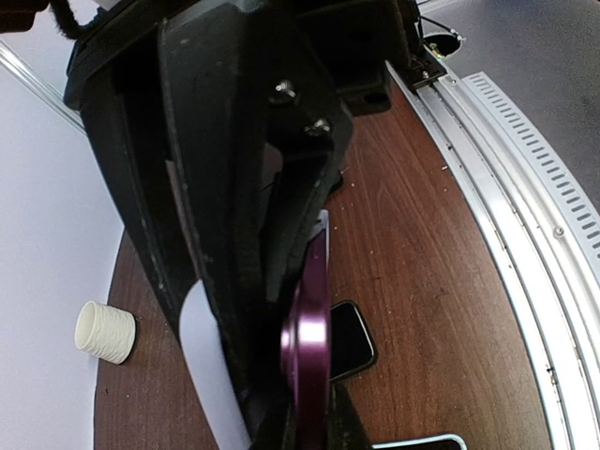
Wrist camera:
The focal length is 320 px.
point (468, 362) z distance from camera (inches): 9.5
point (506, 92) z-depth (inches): 13.7
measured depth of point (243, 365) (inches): 2.6
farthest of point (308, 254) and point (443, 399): point (443, 399)
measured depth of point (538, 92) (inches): 12.6
